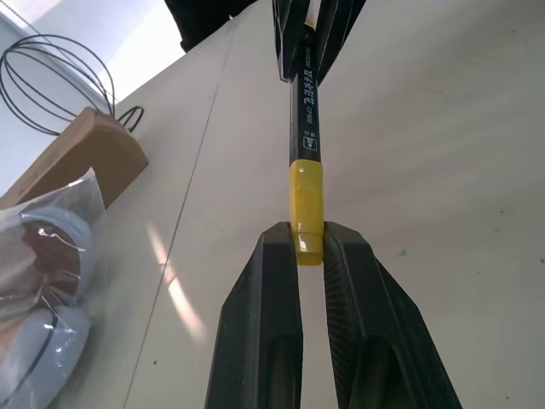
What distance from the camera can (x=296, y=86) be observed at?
0.130m

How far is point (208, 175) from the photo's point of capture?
0.348 m

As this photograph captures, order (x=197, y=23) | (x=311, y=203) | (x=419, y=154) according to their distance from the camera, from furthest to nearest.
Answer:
(x=197, y=23)
(x=419, y=154)
(x=311, y=203)

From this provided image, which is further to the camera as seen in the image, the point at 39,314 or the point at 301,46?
the point at 39,314

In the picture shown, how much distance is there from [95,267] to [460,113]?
382mm

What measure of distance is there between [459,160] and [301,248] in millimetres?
131

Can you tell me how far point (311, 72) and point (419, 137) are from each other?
0.340 ft

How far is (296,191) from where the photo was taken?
10.4 cm

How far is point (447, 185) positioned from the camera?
17.6 centimetres

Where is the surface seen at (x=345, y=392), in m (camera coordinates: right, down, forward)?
(0.015, 0.037, 0.067)

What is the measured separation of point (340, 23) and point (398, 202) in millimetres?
100

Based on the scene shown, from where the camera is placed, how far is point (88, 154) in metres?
0.460

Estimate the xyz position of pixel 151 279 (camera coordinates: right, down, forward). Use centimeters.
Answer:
(-10.9, 6.6, 30.2)

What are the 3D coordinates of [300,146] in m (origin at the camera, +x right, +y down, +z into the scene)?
(0.009, -0.020, 0.114)

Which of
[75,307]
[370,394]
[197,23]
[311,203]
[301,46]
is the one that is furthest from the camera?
[197,23]

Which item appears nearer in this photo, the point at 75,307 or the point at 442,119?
the point at 442,119

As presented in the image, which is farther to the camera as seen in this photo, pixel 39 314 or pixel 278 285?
pixel 39 314

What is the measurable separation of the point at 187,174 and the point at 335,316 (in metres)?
0.331

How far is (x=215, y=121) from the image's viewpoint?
42.0 centimetres

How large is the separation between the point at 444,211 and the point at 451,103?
0.260 ft

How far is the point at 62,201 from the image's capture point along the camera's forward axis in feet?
1.130

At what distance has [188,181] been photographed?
0.368m

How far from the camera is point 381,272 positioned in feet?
0.237
